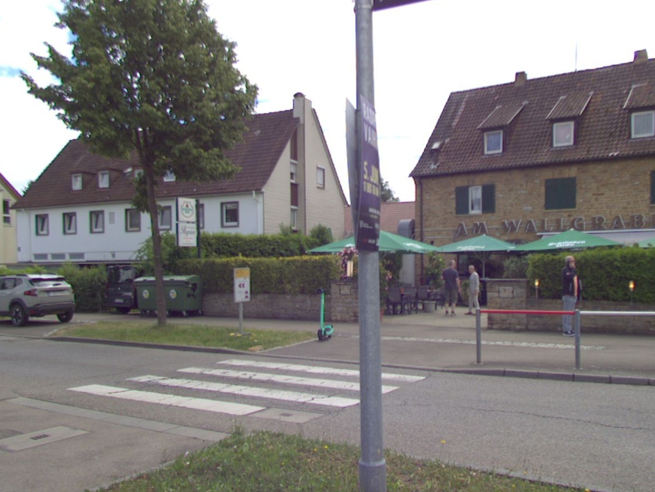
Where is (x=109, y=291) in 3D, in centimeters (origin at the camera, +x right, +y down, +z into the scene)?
(-880, 179, 2387)

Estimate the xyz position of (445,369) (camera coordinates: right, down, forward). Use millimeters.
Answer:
(1943, 1966, 9537)

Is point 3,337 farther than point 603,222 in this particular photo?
No

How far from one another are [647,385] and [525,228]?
21.0 m

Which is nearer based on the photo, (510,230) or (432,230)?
(510,230)

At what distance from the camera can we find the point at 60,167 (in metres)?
44.1

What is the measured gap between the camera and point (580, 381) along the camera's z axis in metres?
8.37

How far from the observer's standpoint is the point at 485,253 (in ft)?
86.9

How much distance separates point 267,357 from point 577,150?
21.4m

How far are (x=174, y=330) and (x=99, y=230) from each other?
26104mm

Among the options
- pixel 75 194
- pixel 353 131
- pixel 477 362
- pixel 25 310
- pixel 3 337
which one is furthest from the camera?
pixel 75 194

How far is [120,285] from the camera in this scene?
2322cm

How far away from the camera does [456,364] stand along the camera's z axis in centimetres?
970

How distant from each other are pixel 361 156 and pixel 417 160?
29511 mm

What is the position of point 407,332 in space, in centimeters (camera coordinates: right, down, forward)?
(204, 214, 1483)

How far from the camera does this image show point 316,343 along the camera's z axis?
12.8 meters

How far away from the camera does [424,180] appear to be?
3133cm

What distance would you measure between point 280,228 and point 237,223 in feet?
8.32

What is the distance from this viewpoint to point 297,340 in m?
13.5

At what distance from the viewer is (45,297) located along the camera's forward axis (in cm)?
1902

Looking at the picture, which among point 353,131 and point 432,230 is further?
point 432,230

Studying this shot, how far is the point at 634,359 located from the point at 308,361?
5.61 m

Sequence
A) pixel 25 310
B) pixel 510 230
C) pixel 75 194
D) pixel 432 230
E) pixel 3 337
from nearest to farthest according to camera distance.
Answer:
pixel 3 337 < pixel 25 310 < pixel 510 230 < pixel 432 230 < pixel 75 194
